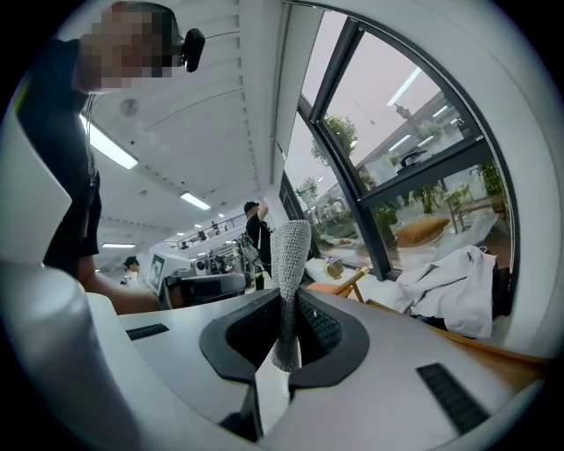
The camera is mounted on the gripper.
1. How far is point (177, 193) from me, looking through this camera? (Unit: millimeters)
Estimated at 2341 millimeters.
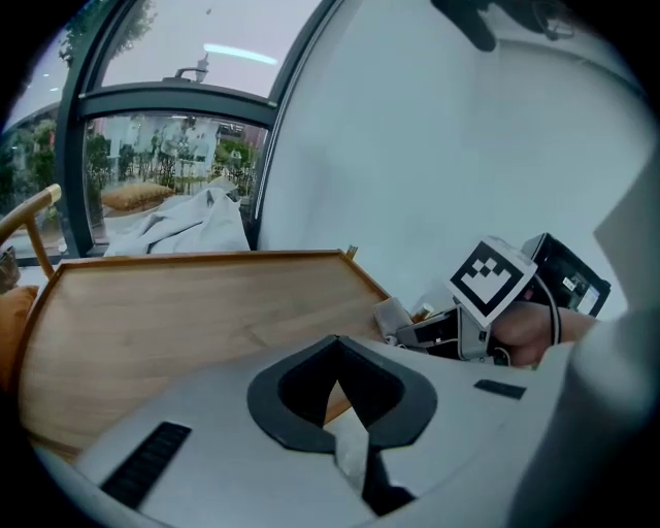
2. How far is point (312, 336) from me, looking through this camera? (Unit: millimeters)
Estimated at 199 millimeters.
